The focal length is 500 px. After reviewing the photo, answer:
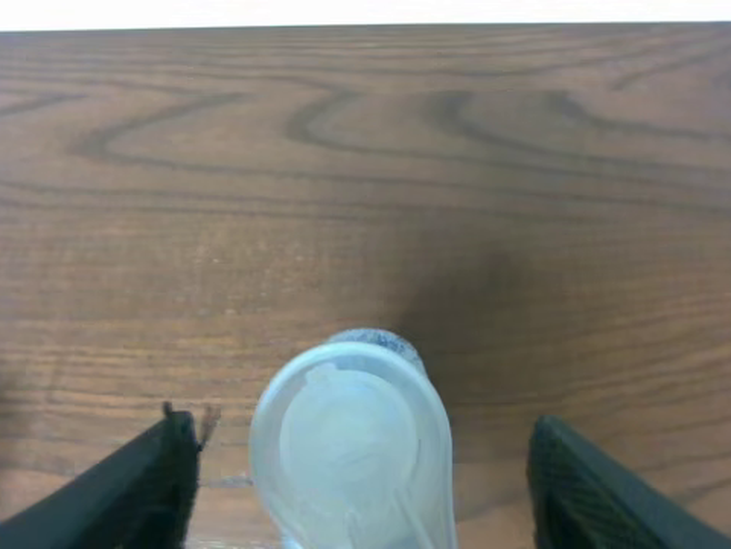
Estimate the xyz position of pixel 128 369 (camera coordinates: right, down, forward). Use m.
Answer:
(-0.123, 0.050, 0.256)

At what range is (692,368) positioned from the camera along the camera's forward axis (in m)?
0.247

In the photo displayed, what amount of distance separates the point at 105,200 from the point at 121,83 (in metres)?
0.093

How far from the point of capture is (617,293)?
26.4 centimetres

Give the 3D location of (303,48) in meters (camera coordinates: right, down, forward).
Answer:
(-0.043, -0.157, 0.340)

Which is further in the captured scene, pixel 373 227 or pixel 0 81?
pixel 0 81

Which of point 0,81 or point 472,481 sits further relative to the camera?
point 0,81

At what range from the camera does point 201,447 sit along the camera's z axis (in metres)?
0.240

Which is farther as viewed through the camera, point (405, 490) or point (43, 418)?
point (43, 418)

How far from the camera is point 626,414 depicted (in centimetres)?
24.0

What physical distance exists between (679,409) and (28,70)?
0.452 metres

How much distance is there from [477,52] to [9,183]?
314mm

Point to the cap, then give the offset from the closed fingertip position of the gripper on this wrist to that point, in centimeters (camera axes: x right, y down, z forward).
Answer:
(354,435), offset (-0.1, -0.7, -1.1)

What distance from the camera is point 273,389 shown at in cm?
8.8

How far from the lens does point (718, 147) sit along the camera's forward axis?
0.298m

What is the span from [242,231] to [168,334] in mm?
71

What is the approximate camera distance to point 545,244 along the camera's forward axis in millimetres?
276

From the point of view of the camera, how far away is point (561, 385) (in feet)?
0.808
